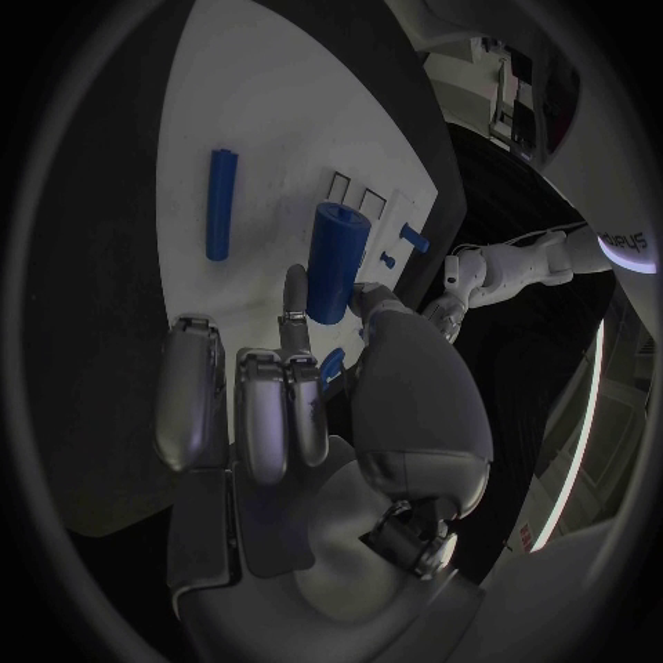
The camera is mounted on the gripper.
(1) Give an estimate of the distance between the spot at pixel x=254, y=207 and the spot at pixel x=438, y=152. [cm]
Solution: about 29.1 cm
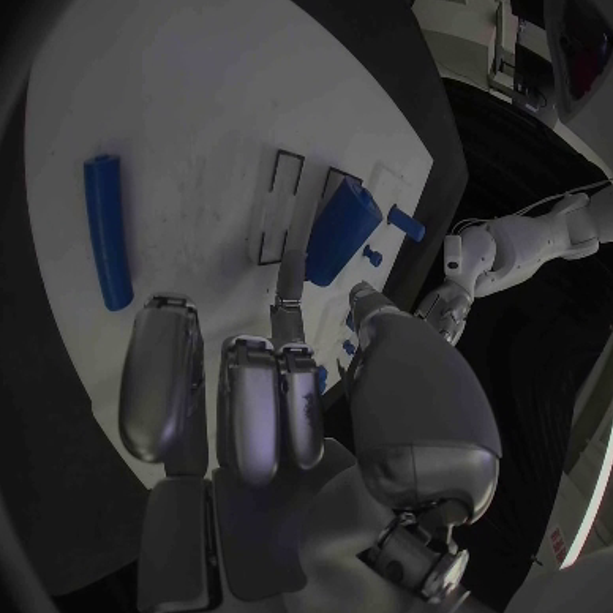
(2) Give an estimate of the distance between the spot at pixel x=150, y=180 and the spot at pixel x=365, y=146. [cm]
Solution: about 15.3 cm
